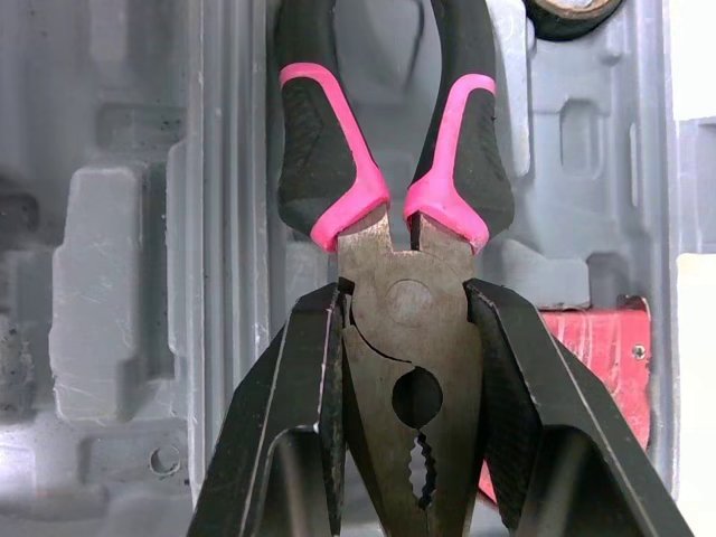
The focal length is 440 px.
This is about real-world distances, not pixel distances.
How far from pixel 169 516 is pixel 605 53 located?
0.174 metres

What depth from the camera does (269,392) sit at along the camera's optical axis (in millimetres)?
62

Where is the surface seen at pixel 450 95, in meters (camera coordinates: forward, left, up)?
(0.096, -0.020, 0.038)

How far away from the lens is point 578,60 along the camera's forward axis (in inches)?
4.90

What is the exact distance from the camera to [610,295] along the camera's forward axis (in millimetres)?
129

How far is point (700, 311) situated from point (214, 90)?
14.5cm

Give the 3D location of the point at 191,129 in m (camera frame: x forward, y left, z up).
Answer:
(0.109, 0.041, 0.035)

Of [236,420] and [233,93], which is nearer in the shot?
[236,420]

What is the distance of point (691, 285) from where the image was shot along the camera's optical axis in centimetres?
12.3

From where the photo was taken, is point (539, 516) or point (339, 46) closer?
point (539, 516)

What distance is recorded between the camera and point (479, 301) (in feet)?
0.264

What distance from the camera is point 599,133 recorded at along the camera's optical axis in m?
0.125

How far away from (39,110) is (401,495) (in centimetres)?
12.0

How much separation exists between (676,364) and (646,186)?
5.1 cm

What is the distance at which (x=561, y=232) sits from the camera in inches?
4.85

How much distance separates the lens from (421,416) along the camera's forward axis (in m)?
0.077

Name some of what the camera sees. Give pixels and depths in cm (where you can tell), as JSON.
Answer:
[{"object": "black tape roll", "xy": [571, 10]}, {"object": "pliers", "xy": [386, 337], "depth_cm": 7.9}, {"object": "tool case", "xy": [134, 257], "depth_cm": 10.5}]
